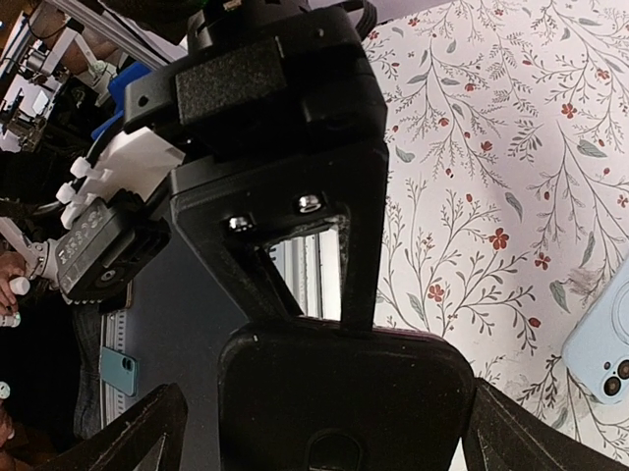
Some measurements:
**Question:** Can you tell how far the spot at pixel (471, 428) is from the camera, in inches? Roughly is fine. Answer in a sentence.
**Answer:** From the lens, the spot at pixel (471, 428) is about 3 in away.

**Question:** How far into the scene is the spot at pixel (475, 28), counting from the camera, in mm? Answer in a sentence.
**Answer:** Seen from the camera, the spot at pixel (475, 28) lies at a depth of 344 mm.

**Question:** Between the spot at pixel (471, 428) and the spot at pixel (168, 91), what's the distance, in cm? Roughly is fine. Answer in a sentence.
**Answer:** The spot at pixel (471, 428) and the spot at pixel (168, 91) are 13 cm apart.

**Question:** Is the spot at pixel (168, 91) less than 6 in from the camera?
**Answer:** yes

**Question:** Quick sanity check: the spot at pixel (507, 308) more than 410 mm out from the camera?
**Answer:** no

